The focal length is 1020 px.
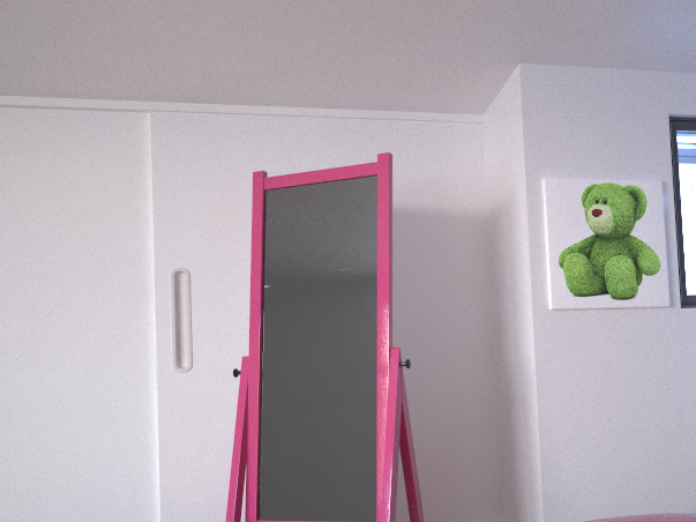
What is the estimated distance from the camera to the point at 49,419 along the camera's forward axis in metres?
3.34

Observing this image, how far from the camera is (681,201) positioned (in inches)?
142

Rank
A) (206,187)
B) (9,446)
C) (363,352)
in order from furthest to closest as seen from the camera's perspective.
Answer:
1. (206,187)
2. (9,446)
3. (363,352)

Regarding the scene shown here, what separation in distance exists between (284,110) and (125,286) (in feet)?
2.67

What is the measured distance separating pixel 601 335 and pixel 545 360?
23cm

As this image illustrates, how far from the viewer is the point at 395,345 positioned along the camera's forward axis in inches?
142

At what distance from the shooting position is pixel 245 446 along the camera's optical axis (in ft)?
10.4

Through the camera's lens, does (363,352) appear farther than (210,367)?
No

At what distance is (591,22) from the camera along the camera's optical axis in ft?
10.6

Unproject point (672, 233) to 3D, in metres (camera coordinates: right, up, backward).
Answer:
(1.13, 0.10, -3.50)

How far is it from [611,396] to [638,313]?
30 centimetres

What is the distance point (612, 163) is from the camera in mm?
3482

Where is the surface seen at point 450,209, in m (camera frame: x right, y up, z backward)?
(0.38, 0.19, -3.72)

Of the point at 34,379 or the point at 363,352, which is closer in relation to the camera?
the point at 363,352

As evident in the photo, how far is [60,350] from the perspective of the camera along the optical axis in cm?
338

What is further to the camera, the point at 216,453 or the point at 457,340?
the point at 457,340

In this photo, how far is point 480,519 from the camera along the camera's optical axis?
3.60 meters

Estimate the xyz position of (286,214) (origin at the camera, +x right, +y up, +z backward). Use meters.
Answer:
(-0.19, 0.15, -3.27)

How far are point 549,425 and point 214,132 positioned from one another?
1.51 metres

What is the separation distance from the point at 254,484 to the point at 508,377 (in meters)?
0.99

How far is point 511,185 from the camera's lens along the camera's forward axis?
3.52 meters

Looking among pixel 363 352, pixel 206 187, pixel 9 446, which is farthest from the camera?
pixel 206 187

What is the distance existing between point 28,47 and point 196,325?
100 centimetres
